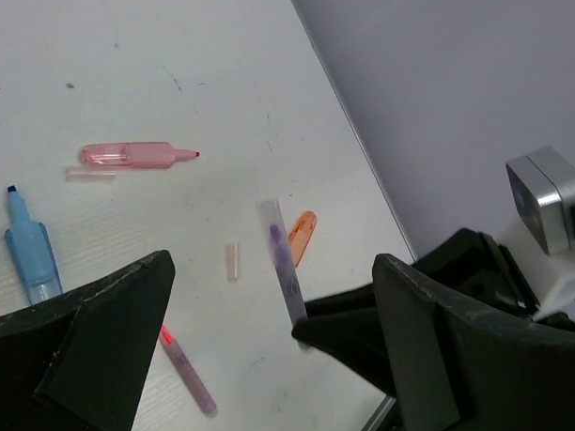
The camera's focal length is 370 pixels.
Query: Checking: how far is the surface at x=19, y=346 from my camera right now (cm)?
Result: 6.6
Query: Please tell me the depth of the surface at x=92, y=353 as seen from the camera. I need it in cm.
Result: 9.1
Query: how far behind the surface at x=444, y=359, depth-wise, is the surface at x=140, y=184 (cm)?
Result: 27.3
